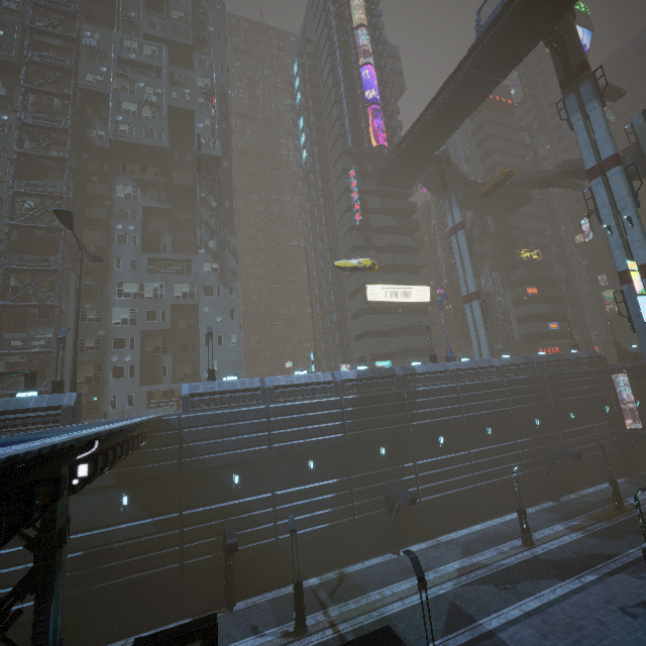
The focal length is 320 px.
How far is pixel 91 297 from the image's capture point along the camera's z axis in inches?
1342

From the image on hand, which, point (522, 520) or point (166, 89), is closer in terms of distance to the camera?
point (522, 520)

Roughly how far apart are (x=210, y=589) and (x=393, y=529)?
13.2 meters

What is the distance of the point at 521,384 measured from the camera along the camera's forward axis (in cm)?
3331

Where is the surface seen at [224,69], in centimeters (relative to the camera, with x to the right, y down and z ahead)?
(-1421, -3664, 4662)

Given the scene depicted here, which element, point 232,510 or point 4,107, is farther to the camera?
point 4,107

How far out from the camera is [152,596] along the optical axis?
1930 cm

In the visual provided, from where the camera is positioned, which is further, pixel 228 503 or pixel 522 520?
pixel 522 520

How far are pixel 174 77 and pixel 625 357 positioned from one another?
71.4 meters

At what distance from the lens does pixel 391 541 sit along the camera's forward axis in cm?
2458

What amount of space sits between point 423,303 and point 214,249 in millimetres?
28782

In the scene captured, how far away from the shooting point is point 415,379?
29781mm

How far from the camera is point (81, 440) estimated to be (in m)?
6.50

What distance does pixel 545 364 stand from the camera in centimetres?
3584

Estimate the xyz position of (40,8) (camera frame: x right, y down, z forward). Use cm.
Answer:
(-3229, -3599, 3697)

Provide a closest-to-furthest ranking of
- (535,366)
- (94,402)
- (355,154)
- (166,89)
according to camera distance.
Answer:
(94,402)
(535,366)
(166,89)
(355,154)

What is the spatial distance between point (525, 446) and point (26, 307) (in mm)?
49344

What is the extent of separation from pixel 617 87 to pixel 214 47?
56266mm

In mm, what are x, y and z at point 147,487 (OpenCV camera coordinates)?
(-11089, 10386, 20453)

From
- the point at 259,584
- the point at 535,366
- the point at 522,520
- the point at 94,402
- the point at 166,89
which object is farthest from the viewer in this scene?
the point at 166,89

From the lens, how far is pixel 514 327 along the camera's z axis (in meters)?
52.7

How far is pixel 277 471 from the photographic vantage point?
23.3 m

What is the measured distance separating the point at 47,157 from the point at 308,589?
46000mm
